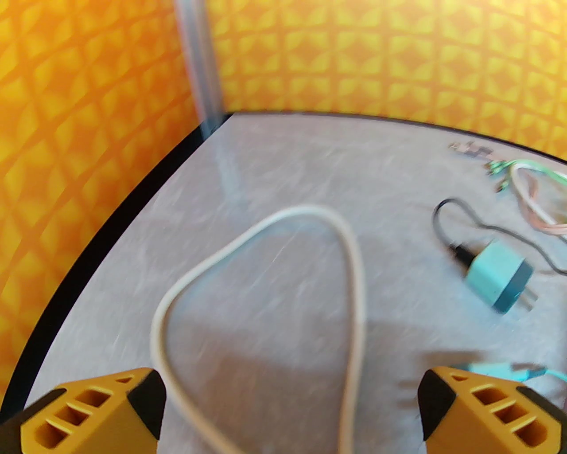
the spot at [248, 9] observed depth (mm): 339
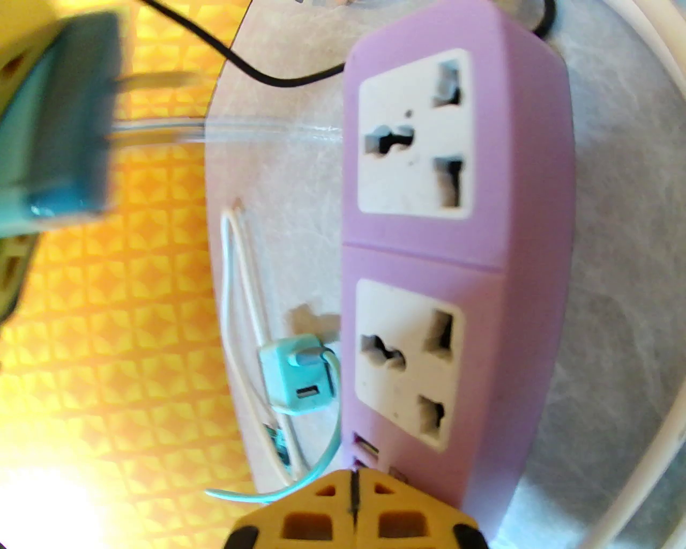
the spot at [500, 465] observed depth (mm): 71
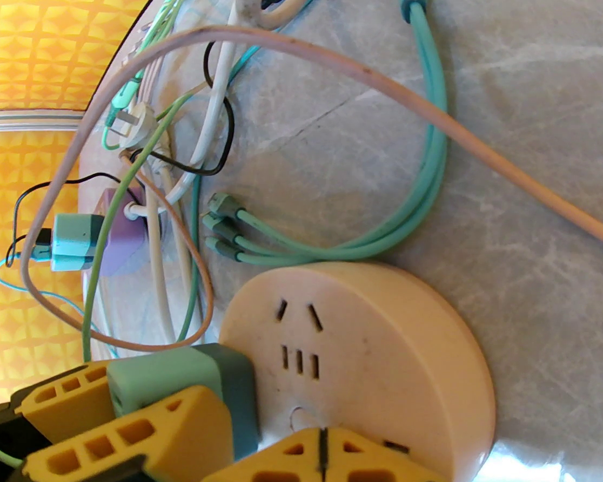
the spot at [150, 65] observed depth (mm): 268
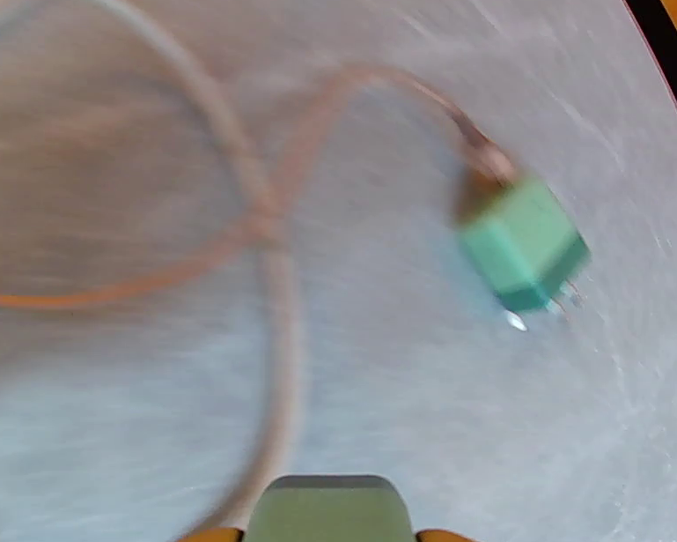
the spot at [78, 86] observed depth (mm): 188
